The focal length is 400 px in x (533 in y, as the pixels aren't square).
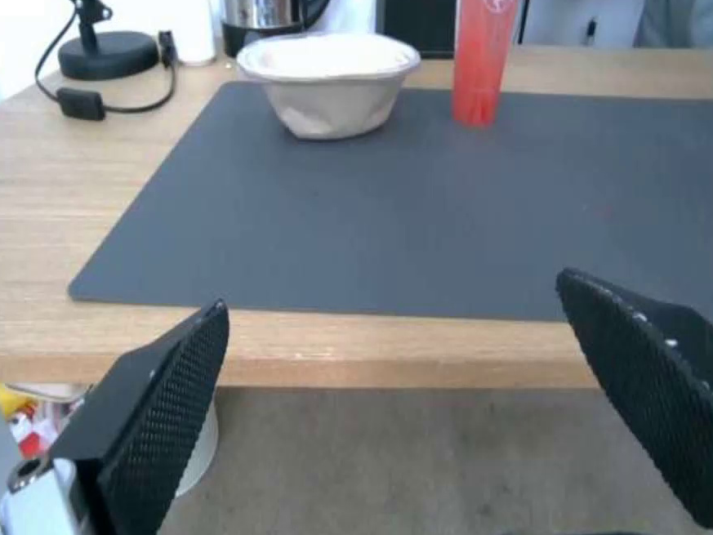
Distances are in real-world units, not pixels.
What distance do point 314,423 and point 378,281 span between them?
85.0cm

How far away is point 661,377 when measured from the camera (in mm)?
82

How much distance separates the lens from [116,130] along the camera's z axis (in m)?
0.491

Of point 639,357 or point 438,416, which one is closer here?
point 639,357

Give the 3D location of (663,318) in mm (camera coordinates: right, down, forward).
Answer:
(67, 8, 87)

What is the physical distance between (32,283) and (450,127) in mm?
444

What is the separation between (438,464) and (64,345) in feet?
3.078

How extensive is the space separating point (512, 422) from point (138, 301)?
3.565ft

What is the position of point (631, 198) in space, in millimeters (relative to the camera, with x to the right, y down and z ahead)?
(275, -51, 398)

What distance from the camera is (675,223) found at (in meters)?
0.369

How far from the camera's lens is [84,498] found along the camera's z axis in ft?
0.227

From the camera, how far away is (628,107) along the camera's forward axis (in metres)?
0.580

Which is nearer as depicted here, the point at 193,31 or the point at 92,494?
the point at 92,494

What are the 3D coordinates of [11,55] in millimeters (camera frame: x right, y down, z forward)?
(-729, -337, 836)

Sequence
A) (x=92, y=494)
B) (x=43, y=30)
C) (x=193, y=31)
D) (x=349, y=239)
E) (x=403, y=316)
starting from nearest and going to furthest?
(x=92, y=494) → (x=403, y=316) → (x=349, y=239) → (x=193, y=31) → (x=43, y=30)

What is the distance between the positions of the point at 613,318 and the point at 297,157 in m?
0.384

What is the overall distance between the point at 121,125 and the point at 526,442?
1.088 metres

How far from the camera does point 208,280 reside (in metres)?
0.301

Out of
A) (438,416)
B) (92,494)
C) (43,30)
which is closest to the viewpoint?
(92,494)

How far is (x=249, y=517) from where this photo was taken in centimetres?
92.1

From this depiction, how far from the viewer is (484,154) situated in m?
0.459

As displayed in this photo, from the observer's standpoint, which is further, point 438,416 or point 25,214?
point 438,416

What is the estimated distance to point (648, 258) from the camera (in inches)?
13.05
